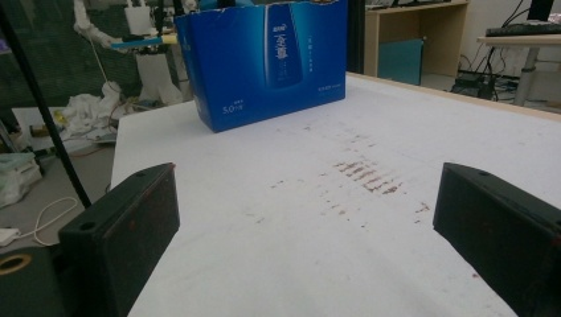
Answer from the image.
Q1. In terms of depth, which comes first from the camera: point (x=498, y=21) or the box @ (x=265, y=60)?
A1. box @ (x=265, y=60)

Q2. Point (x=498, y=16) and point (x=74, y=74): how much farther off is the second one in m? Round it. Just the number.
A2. 0.9

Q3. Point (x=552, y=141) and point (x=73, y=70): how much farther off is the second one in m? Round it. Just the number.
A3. 3.0

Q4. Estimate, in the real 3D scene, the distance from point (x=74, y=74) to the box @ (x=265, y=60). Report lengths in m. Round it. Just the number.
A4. 3.9

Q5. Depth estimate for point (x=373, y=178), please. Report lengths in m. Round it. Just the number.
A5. 0.3

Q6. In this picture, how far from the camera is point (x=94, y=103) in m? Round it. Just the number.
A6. 3.3

